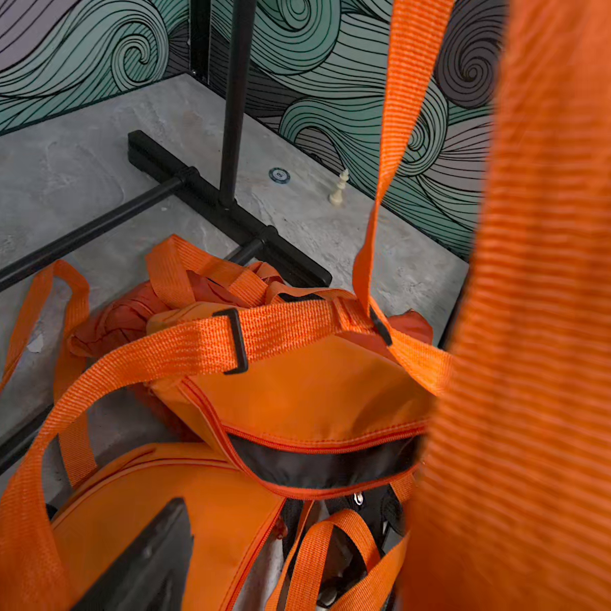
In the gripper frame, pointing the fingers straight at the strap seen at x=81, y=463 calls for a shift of 20.8cm left and 17.1cm down.
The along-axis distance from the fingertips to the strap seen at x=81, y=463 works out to 16.0cm.
